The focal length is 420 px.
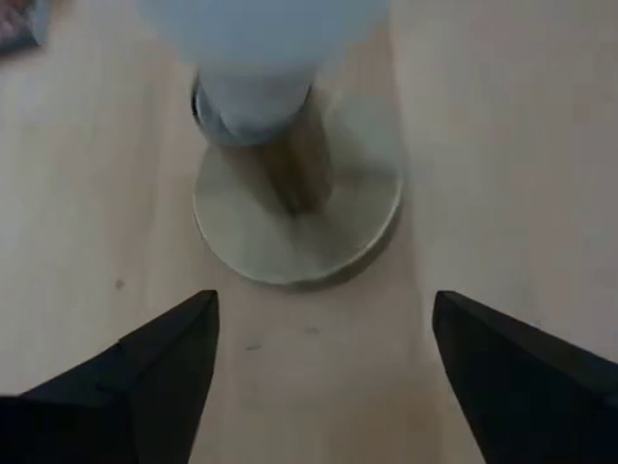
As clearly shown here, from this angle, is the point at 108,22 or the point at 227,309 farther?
the point at 108,22

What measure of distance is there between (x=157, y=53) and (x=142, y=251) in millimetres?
127

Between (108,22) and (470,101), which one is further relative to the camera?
(108,22)

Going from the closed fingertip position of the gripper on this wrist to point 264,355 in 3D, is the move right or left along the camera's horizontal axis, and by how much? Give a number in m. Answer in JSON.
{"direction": "left", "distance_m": 0.023}

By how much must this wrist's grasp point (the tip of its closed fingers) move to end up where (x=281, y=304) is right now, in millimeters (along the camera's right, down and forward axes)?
(-16, 12, 71)

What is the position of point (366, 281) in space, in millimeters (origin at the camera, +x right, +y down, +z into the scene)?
(24, 21, 177)

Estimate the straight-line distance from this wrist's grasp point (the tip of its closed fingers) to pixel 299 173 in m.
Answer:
0.060

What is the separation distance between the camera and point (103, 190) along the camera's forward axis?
0.725 ft

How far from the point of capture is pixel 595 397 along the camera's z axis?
0.059m

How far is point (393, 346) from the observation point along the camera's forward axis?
16.7 cm

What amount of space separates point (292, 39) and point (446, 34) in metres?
0.167

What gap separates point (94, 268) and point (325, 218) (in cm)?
12.0

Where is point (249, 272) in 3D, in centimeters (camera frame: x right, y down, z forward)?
(-2.7, 1.8, 18.5)

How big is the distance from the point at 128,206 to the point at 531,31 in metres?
0.217

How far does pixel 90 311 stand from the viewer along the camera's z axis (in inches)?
7.79

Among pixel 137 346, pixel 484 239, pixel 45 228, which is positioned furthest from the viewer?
pixel 45 228

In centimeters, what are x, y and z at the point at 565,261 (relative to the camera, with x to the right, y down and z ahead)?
(9.9, 1.1, 16.5)

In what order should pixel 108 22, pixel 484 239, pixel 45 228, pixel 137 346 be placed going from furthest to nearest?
pixel 108 22 → pixel 45 228 → pixel 484 239 → pixel 137 346

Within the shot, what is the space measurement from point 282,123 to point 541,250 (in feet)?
0.380

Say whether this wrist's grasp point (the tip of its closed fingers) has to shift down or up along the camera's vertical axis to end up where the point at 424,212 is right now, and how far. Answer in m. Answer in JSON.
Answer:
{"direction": "up", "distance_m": 0.028}

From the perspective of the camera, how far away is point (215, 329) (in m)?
0.102

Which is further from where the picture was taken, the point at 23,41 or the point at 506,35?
the point at 23,41

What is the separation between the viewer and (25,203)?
23.0cm

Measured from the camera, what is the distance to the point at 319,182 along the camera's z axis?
170 mm

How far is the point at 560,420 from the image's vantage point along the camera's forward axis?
0.213ft

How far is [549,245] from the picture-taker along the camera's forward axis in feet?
0.551

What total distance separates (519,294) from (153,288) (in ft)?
0.520
